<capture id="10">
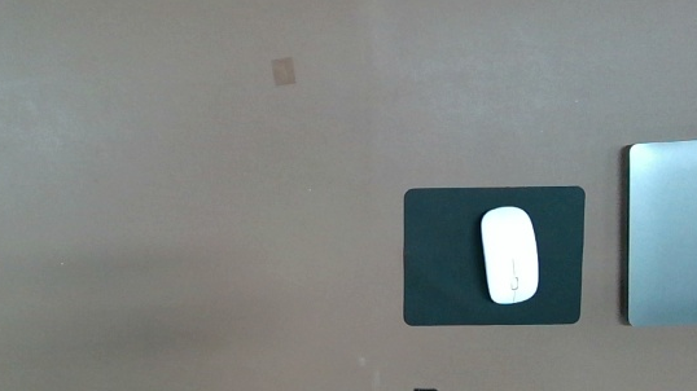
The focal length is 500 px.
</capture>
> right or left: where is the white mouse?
right
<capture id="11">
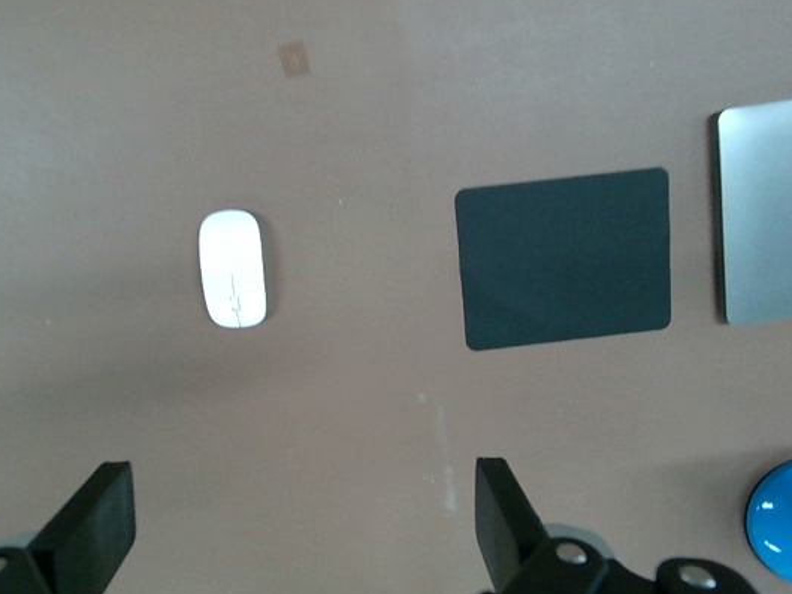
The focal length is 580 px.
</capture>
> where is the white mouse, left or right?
left
